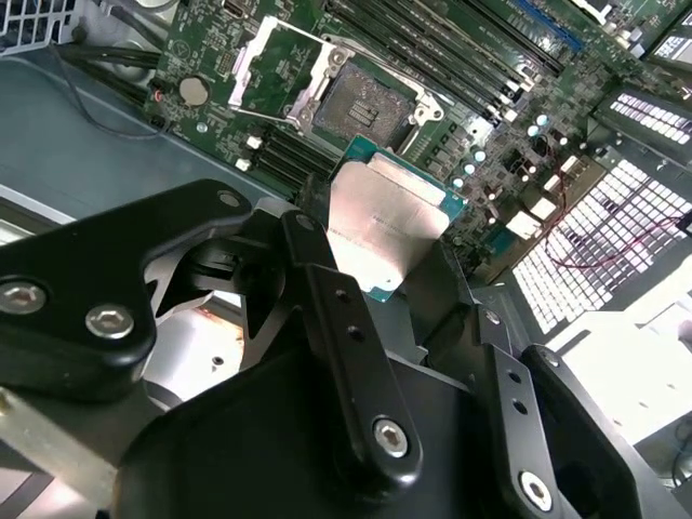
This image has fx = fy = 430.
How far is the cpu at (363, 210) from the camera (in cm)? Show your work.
Actual size ~ 4.1 cm
Edge pixels: (328, 186), (425, 253)
Apparent size = sqrt((425 - 328)**2 + (253 - 186)**2) = 118 px
Distance = focal length * actual size / apparent size = 430 * 4.1 / 118 = 14.9 cm
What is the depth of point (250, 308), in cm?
10.7
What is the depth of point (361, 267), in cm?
15.6
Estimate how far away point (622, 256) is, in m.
0.249
